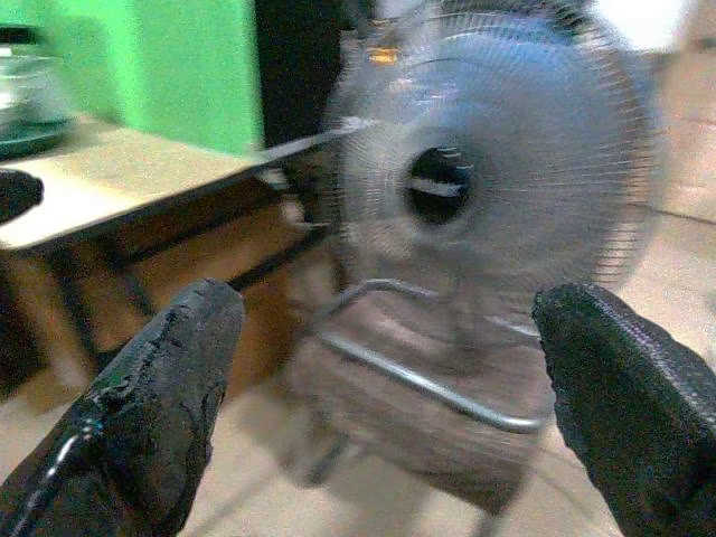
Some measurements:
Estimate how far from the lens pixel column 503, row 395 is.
approx. 61.0 centimetres
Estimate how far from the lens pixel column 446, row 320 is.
approx. 74.9 centimetres
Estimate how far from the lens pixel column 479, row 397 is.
approx. 60.6 centimetres
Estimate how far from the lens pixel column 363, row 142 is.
approx. 59.5 centimetres
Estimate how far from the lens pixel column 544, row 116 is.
approx. 46.8 centimetres
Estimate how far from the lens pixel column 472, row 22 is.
approx. 51.1 centimetres
